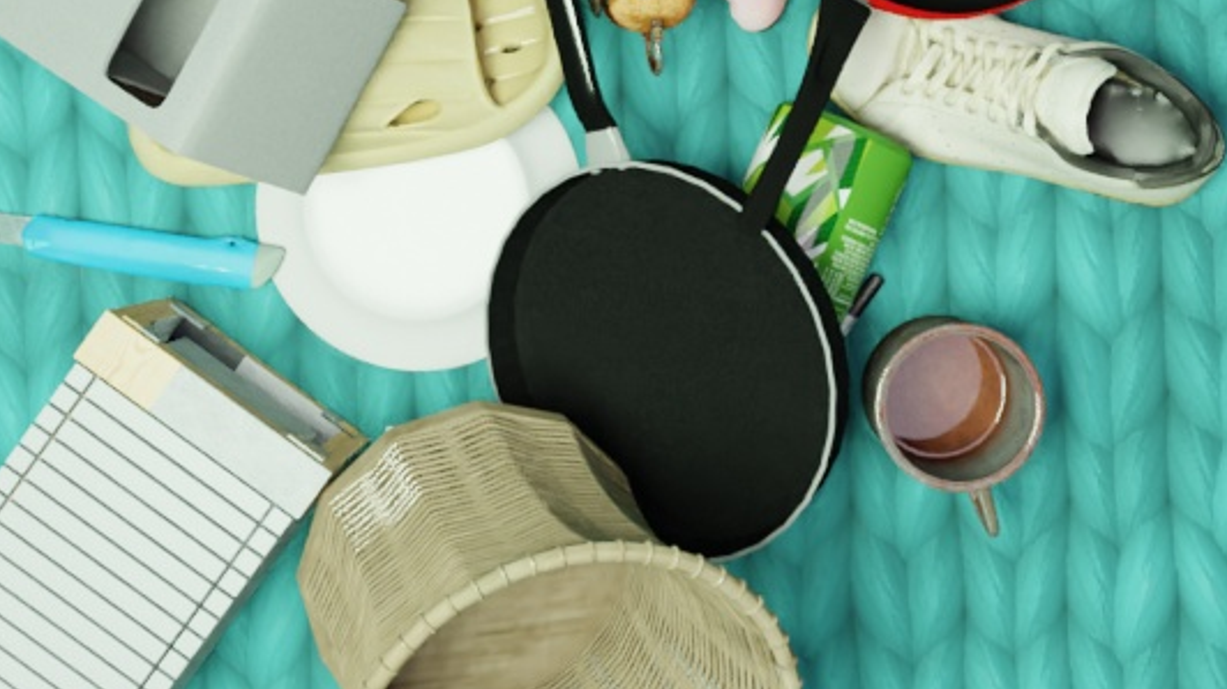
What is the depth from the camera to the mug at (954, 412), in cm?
116.9
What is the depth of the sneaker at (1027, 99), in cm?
116.4
